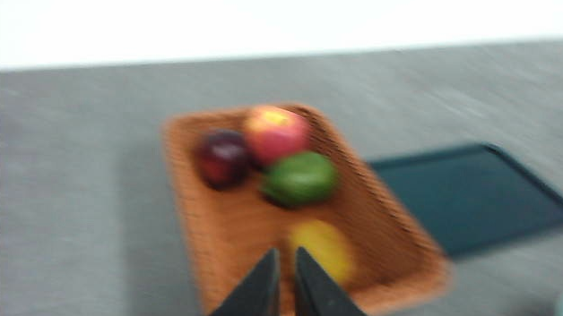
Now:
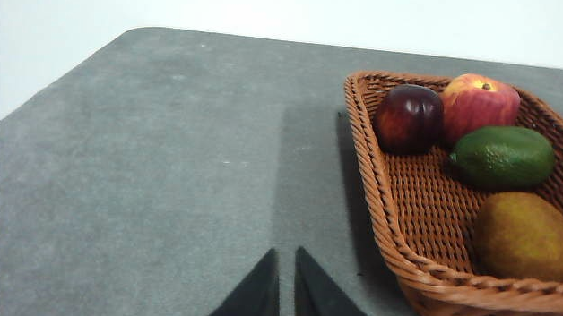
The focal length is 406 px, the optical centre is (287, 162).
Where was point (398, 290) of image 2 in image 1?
out of view
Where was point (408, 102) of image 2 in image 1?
[218, 148]
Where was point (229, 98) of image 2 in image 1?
[54, 157]
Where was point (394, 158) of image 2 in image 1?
[220, 193]
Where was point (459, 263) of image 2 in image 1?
hidden
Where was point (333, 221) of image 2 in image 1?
[179, 272]
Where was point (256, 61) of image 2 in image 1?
[75, 99]
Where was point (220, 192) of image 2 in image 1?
[71, 275]
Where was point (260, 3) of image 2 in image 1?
[63, 32]
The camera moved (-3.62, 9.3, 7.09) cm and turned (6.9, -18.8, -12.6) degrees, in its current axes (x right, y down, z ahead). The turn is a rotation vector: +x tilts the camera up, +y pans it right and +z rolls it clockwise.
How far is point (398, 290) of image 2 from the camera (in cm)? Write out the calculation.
In image 1: out of view, so can't triangulate
Depth by eye ≈ 26.2 cm
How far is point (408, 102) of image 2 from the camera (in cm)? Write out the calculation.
In image 1: (218, 148)
Lens distortion: small
Without the rotation = (218, 148) rotated by (-6.9, 18.8, 12.6) degrees = (351, 197)
Parallax in y = 197 - 102 = 95 px
Pixels from centre = 197 - 162 = 35 px
Depth = (focal length × move down - pixels from centre × move ahead) / parallax = (406 × 9.3 - 35 × 7.09) / 95 = (3775.8 - 248.15) / 95 = 3527.65 / 95 = 37.1 cm
